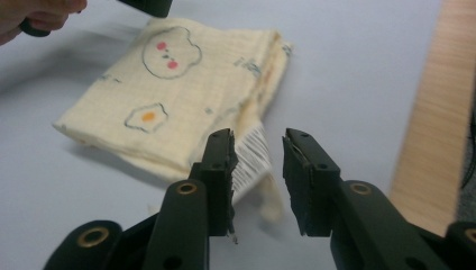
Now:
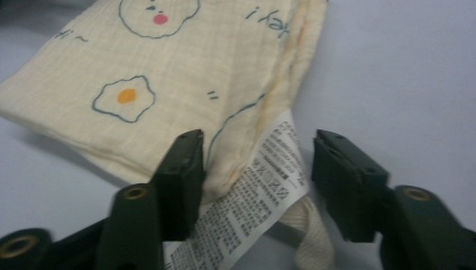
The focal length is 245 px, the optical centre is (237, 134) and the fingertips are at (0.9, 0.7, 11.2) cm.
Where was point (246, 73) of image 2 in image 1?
[232, 97]
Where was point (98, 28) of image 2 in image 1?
[128, 72]
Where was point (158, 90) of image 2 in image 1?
[170, 112]
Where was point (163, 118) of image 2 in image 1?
[173, 128]
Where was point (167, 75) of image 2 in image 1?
[177, 102]
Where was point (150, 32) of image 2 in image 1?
[165, 74]
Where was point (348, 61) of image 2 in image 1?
[302, 94]
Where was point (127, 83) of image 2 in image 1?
[148, 109]
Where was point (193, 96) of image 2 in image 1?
[194, 114]
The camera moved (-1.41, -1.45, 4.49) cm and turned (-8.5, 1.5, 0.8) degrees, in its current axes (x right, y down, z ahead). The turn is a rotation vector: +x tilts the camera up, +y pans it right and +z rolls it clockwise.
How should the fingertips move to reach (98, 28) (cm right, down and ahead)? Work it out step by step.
Same point in image 1: (128, 72)
Lens distortion: small, but the point shifts too little to triangulate reliably
Estimated depth ≈ 13.8 cm
Right of the camera = (x - centre x) · depth / focal length = (98 - 237) · 13.8 / 245 = -7.8 cm
Down from the camera = (y - centre y) · depth / focal length = (28 - 134) · 13.8 / 245 = -6.0 cm
Offset = (right, down, depth) - fingertips = (-7.8, -6.0, 13.8) - (0.9, 0.7, 11.2) = (-8.7, -6.7, 2.6) cm
Would closing now pinch that exact spot? no
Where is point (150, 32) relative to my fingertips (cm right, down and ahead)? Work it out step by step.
Same point in image 1: (165, 74)
Lens distortion: small
With the camera's turn undone = (165, 74) rotated by (8.5, -1.5, -0.8) degrees = (153, 34)
Shift in x = 153 - 150 = 3 px, too small to triangulate
Estimated depth ≈ 13.6 cm
Right of the camera = (x - centre x) · depth / focal length = (150 - 237) · 13.6 / 245 = -4.8 cm
Down from the camera = (y - centre y) · depth / focal length = (32 - 134) · 13.6 / 245 = -5.7 cm
Offset = (right, down, depth) - fingertips = (-4.8, -5.7, 13.6) - (0.9, 0.7, 11.2) = (-5.7, -6.4, 2.4) cm
Would closing now pinch that exact spot? no
